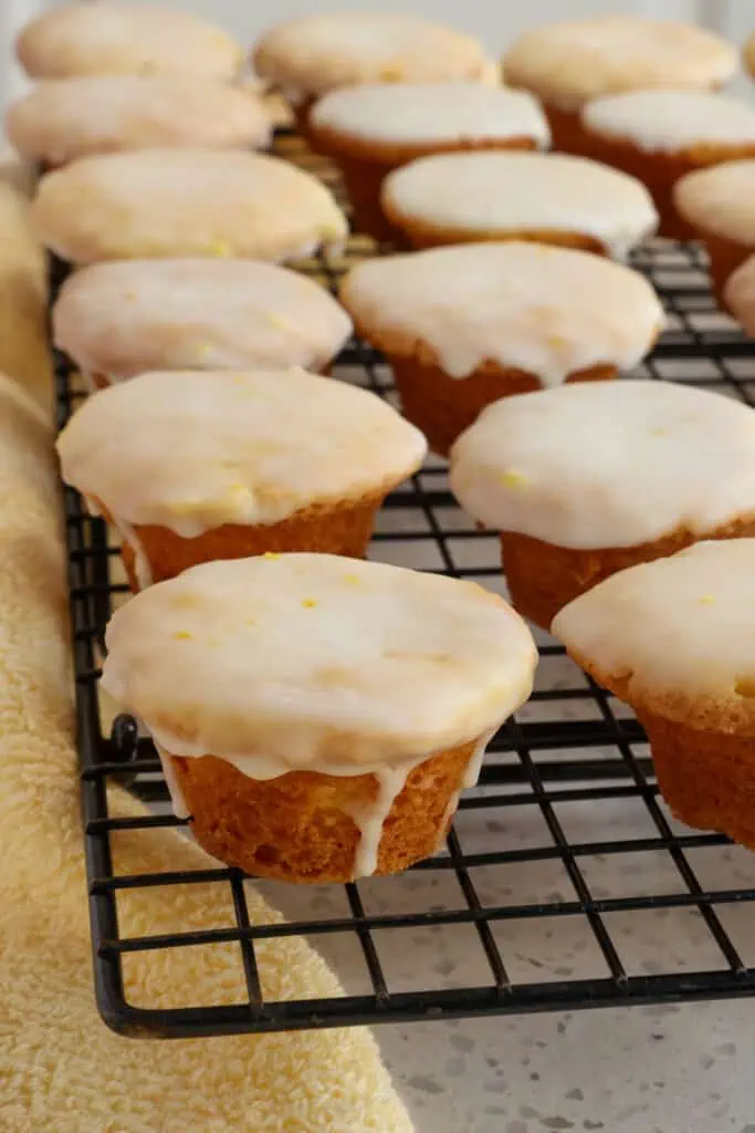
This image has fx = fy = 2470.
How much distance separates the camera from the surface at <8, 577>? Roughly is fine.
Close to 0.36m.
How much distance separates the camera from the glazed muffin at <320, 707>? Roughly is fine.
Close to 0.29m.
How much distance separates the camera from the surface at <117, 650>? Roughly is fine.
Close to 0.30m.
How much distance separates the camera from the surface at <297, 534>? Roughly is fine.
Close to 0.35m.
How much distance separates the camera from the surface at <22, 956>? Roughly is fine.
Close to 0.30m.
how far between the glazed muffin at <320, 707> and the surface at <297, 534>
Roughly is fine.
Straight line: 0.07m.
